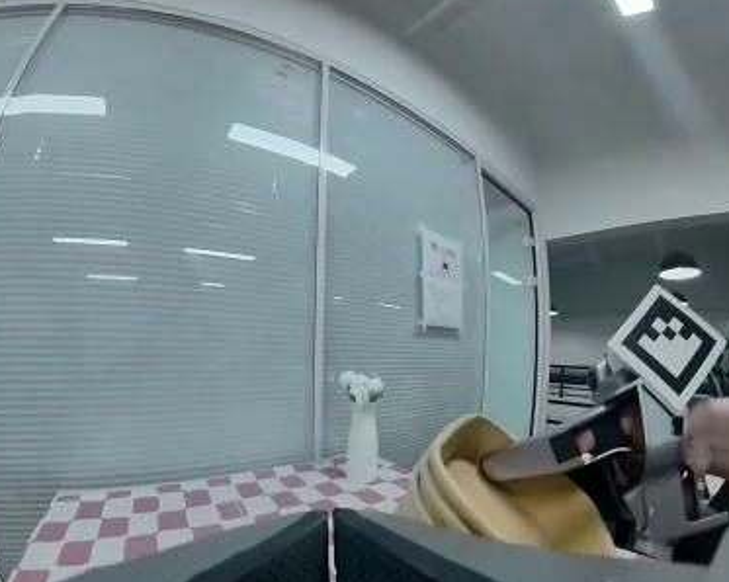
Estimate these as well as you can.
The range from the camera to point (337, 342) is 103.6 cm.
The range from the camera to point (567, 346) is 419.3 cm.
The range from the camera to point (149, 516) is 40.9 cm.
